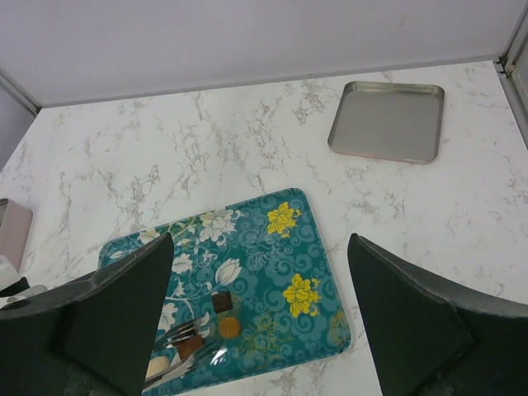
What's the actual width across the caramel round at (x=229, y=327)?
3.1 cm
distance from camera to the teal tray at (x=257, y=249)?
51.5 cm
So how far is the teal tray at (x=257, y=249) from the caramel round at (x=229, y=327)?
12.7 cm
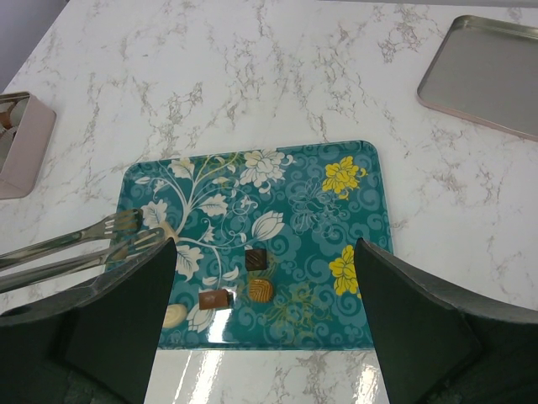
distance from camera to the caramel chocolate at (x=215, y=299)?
39.7 cm
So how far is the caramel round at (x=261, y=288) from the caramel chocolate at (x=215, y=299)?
5.7 cm
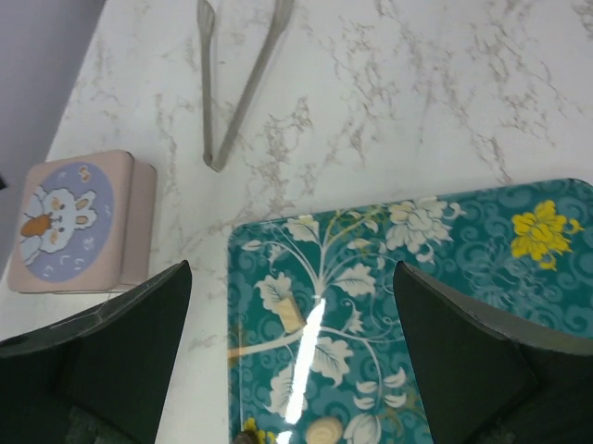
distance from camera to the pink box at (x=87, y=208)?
46.1 cm
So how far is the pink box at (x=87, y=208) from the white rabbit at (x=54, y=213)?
5.8 cm
